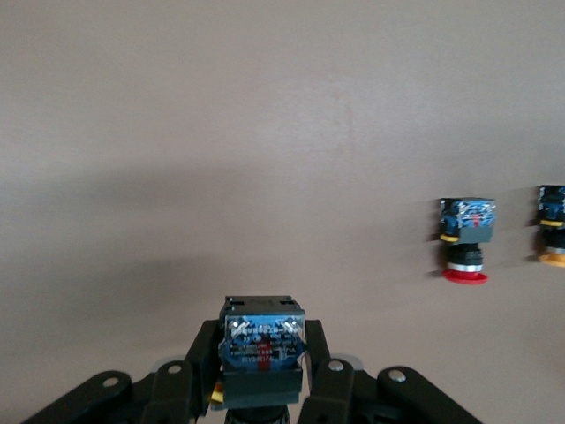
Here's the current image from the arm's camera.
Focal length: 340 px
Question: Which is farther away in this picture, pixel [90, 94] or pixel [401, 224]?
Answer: pixel [401, 224]

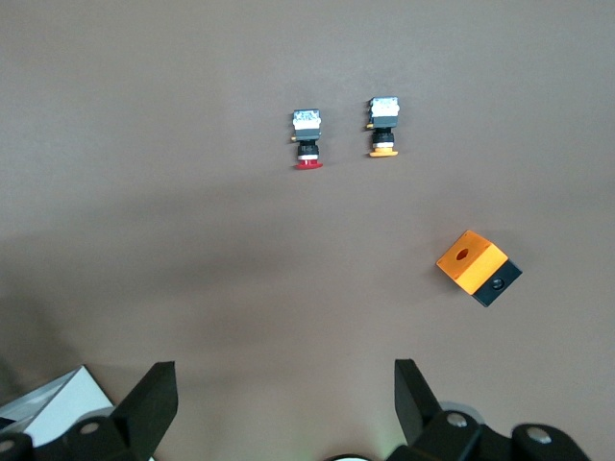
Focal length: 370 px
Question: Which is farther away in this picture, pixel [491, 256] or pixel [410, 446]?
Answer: pixel [491, 256]

